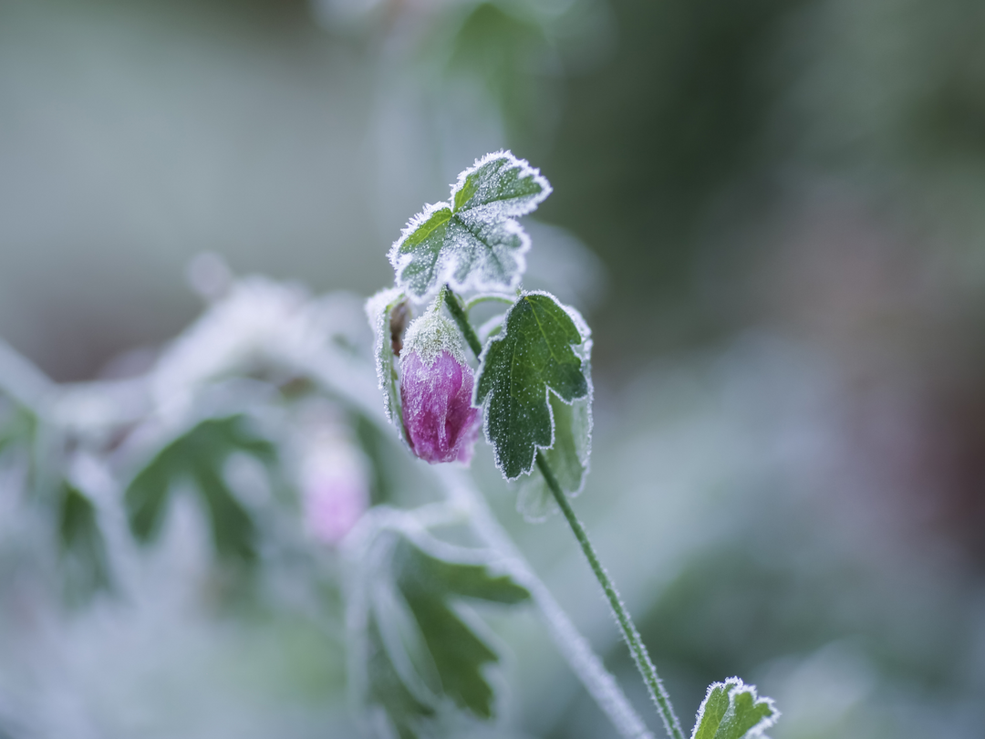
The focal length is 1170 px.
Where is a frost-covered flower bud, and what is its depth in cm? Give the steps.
Location: (438, 391)
Endpoints: (428, 312), (445, 460)
Span in the image = √((445 - 428)² + (460 - 312)²) = 149 px
Real span ≈ 1.9 cm
Distance = focal length × real span / span in the image = 1170 × 1.9 / 149 = 14.9 cm
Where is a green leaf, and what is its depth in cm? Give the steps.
Location: (532, 379)
Endpoints: (506, 478), (552, 296)
Span in the image = √((552 - 506)² + (478 - 296)²) = 188 px
Real span ≈ 2.3 cm
Distance = focal length × real span / span in the image = 1170 × 2.3 / 188 = 14.3 cm
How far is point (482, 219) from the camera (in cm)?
14.6
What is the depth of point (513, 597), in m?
0.192
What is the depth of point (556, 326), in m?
0.144
